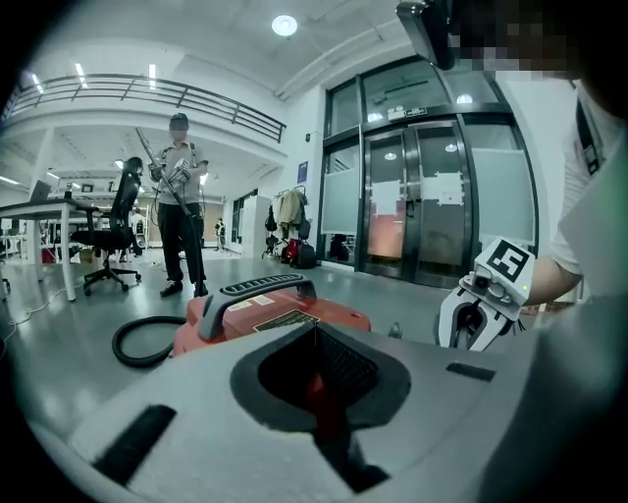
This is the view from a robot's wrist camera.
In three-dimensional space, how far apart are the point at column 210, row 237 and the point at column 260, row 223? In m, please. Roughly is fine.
about 4.9 meters

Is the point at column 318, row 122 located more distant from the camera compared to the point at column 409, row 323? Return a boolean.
true

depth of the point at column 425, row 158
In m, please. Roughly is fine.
about 1.7 meters

